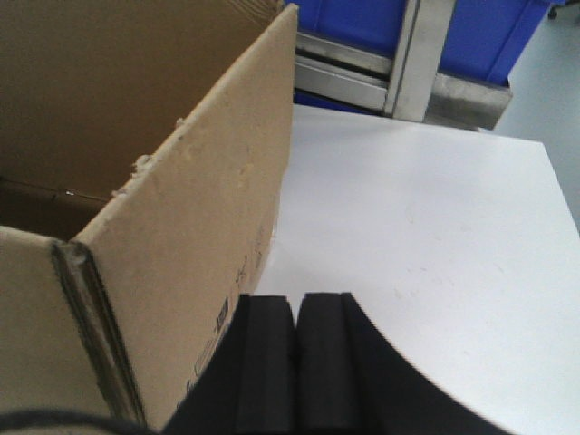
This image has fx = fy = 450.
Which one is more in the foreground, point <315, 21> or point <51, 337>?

Point <51, 337>.

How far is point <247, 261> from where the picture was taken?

36.1 cm.

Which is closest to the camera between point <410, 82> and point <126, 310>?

Point <126, 310>.

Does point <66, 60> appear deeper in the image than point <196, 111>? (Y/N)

Y.

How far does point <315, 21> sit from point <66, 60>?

44.6 cm.

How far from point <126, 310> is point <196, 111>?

8.5 cm.

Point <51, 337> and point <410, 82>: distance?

62.9 cm.

